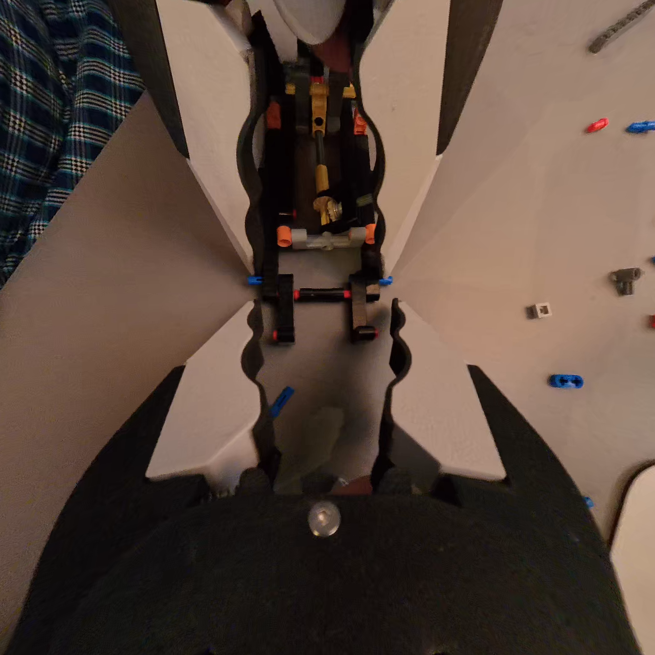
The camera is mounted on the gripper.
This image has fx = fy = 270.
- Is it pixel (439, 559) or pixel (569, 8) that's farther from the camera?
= pixel (569, 8)
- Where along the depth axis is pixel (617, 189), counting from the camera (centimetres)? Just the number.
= 17.5
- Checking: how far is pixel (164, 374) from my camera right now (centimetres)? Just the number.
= 14.9
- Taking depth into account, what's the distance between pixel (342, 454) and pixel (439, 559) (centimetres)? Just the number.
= 10.6
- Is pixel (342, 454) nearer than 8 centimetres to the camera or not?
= no
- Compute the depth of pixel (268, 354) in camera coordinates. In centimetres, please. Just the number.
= 15.3
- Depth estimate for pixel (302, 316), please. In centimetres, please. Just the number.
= 15.7
